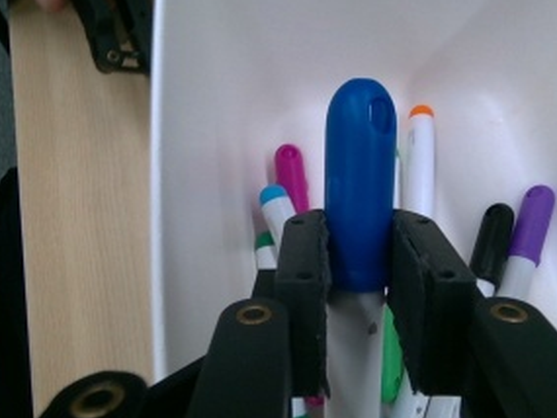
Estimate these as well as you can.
Guess how far the blue-capped white marker at (x=358, y=190) is from the lens. Tell me briefly.
The blue-capped white marker at (x=358, y=190) appears at a camera distance of 10 centimeters.
Guess how far the spot at (x=171, y=215) is from the lens. Tell me briefly.
The spot at (x=171, y=215) appears at a camera distance of 10 centimeters.
Guess how far the spot at (x=538, y=270) is from the lens. Tell me briefly.
The spot at (x=538, y=270) appears at a camera distance of 22 centimeters.
Guess how far the spot at (x=88, y=24) is from the lens. Tell me briefly.
The spot at (x=88, y=24) appears at a camera distance of 22 centimeters.
Guess how far the spot at (x=171, y=188) is from the lens. Tell me briefly.
The spot at (x=171, y=188) appears at a camera distance of 10 centimeters.
Guess how far the spot at (x=247, y=143) is from the lens. Tell me briefly.
The spot at (x=247, y=143) appears at a camera distance of 22 centimeters.
